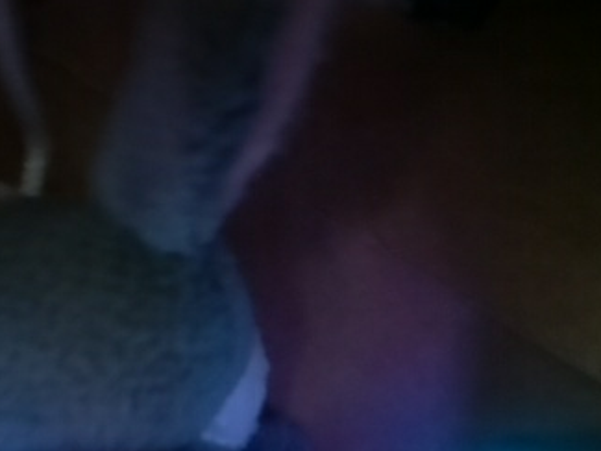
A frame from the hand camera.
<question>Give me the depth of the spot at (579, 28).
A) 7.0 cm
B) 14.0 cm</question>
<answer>A) 7.0 cm</answer>
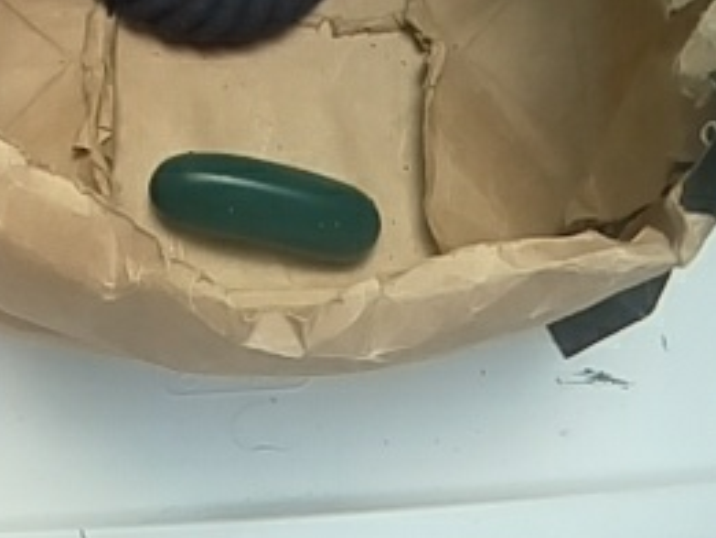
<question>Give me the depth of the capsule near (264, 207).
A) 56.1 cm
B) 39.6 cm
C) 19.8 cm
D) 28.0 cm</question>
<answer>D) 28.0 cm</answer>
